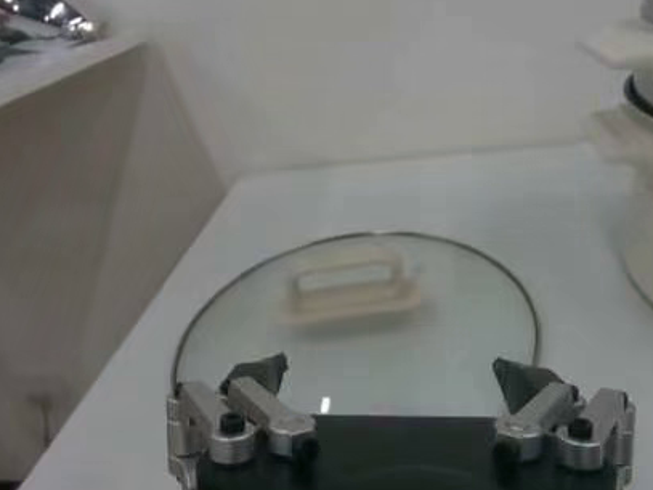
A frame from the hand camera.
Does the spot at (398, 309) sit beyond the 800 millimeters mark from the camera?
No
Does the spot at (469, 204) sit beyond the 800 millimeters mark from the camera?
No
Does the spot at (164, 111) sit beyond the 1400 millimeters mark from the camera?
No
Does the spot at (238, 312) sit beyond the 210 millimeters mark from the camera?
Yes
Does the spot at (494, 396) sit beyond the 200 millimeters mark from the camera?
Yes
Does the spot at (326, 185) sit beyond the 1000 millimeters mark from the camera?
No
